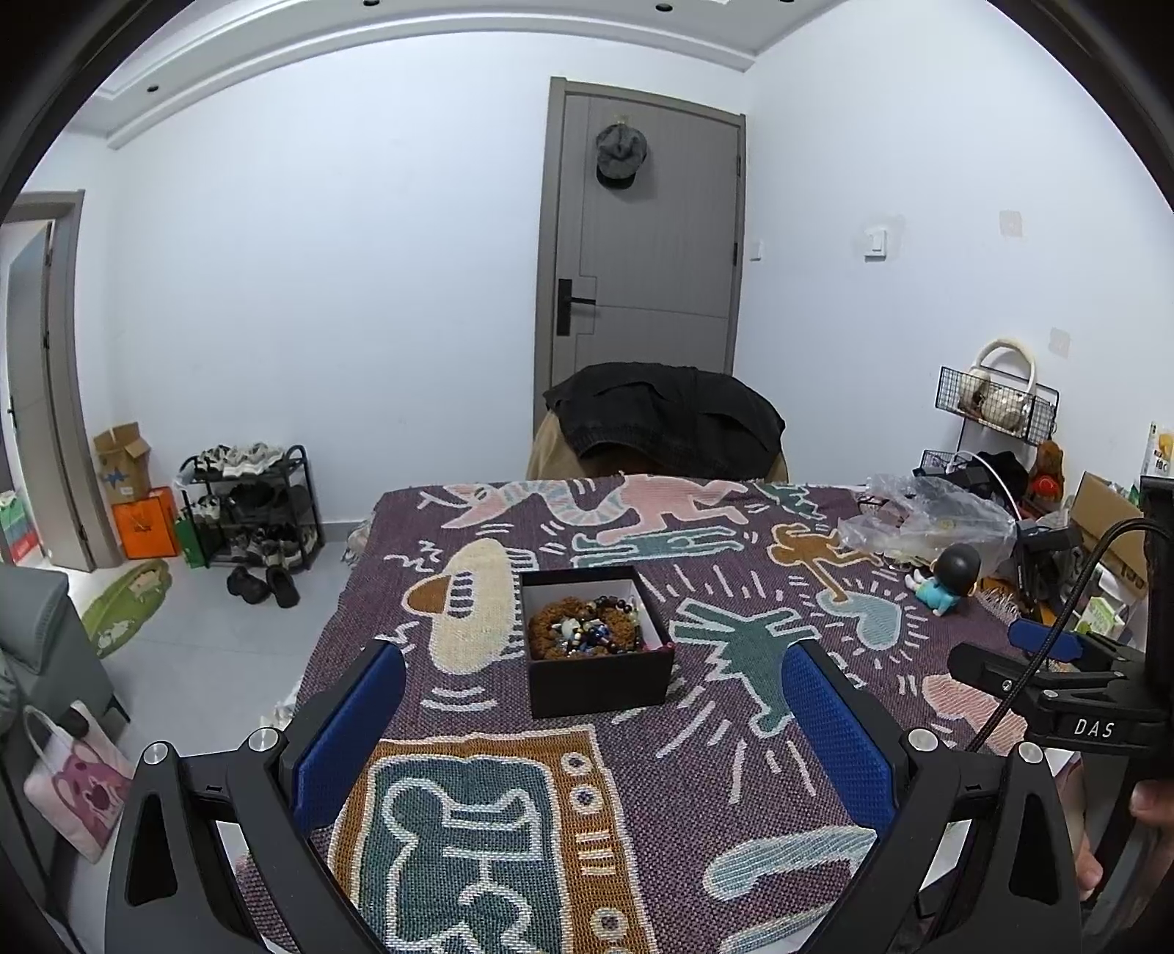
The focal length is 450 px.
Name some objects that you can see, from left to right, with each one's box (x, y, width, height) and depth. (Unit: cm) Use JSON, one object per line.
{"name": "black shoe rack", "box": [177, 445, 147, 127], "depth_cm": 158.1}
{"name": "black open box", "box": [520, 567, 155, 151], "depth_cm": 29.4}
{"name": "black jacket", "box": [544, 363, 240, 116], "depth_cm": 85.7}
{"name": "gray cap", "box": [596, 123, 51, 66], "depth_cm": 129.2}
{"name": "clear plastic bag", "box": [838, 475, 178, 100], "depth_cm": 47.6}
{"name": "small figurine", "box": [905, 544, 76, 73], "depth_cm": 38.7}
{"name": "black wire basket", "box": [919, 449, 47, 25], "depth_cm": 77.3}

